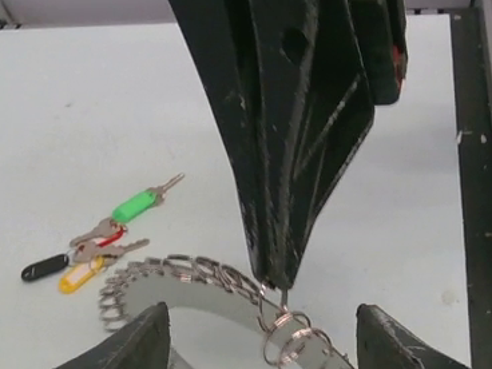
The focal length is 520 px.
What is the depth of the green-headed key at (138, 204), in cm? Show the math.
Physical size ≈ 7.9 cm
Edge pixels: (113, 219), (179, 181)
Apparent size = √((179 − 113)² + (219 − 181)²) = 76 px
Distance = focal length × physical size ÷ apparent size = 520 × 7.9 ÷ 76 = 54.1 cm
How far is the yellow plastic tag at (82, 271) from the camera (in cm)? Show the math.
Physical size ≈ 4.8 cm
Edge pixels: (60, 290), (100, 257)
Apparent size = √((100 − 60)² + (290 − 257)²) = 52 px
Distance = focal length × physical size ÷ apparent size = 520 × 4.8 ÷ 52 = 48.0 cm
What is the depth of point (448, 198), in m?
0.494
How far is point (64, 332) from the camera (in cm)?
46.6
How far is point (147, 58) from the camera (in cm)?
69.3
